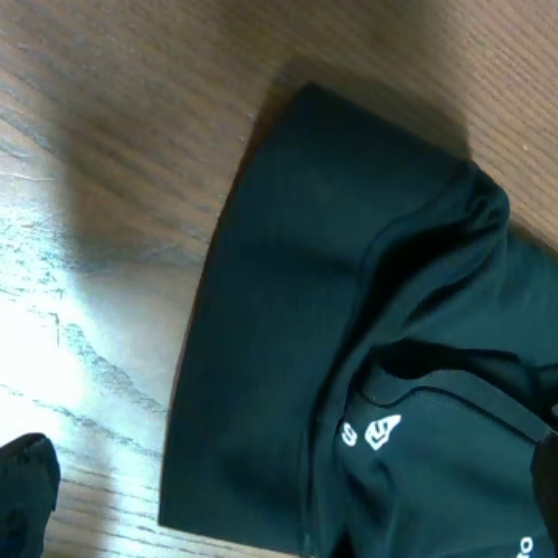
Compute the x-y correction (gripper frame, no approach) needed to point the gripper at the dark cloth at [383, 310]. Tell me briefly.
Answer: The gripper should go 3.7cm to the right and 3.2cm down.
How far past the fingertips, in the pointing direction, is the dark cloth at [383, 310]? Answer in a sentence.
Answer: The dark cloth at [383, 310] lies ahead of the gripper tips, along the gripper axis, by 11.2cm.
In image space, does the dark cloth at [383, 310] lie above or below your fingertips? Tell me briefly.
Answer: The dark cloth at [383, 310] appears above the fingertips in the photo.
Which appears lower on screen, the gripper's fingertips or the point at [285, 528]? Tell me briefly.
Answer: In the image, the point at [285, 528] appears lower than the gripper's fingertips.
